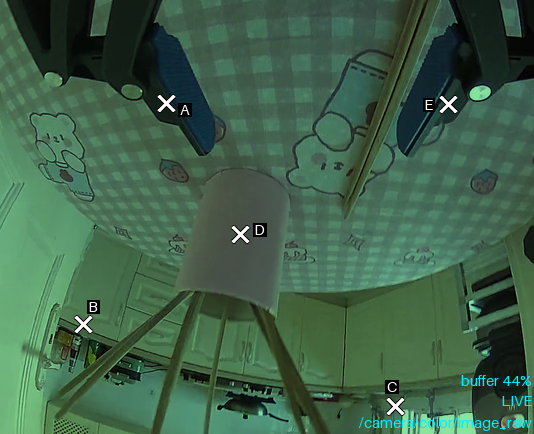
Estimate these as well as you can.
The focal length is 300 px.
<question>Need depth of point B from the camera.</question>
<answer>5ft</answer>
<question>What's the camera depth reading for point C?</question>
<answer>6ft</answer>
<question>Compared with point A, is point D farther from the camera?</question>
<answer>yes</answer>
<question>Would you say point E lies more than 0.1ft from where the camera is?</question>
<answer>yes</answer>
